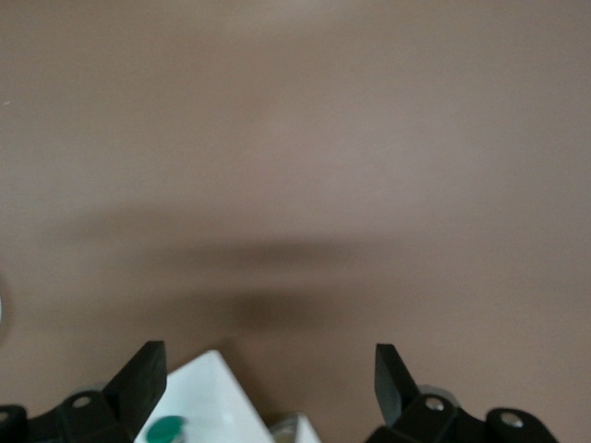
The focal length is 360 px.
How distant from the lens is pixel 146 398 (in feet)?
0.428

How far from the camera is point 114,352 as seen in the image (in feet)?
1.545

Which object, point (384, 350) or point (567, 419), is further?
point (567, 419)

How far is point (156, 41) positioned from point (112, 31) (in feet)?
0.197

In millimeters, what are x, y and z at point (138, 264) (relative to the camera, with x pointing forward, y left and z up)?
(462, 206, -54)

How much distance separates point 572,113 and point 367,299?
316 millimetres

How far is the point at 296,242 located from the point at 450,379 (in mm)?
251

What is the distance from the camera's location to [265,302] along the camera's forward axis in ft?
1.474

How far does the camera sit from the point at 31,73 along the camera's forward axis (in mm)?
461

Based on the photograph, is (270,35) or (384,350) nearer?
(384,350)

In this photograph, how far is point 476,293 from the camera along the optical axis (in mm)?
423

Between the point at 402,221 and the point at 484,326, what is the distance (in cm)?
15.9

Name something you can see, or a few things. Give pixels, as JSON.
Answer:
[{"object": "green cap", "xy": [166, 431]}]

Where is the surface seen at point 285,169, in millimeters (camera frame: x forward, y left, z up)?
(437, 15, 65)

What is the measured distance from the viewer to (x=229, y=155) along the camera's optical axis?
1.452 ft

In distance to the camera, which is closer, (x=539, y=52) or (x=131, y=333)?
(x=539, y=52)

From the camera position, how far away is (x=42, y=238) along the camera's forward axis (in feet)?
1.552

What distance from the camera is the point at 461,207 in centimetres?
41.9
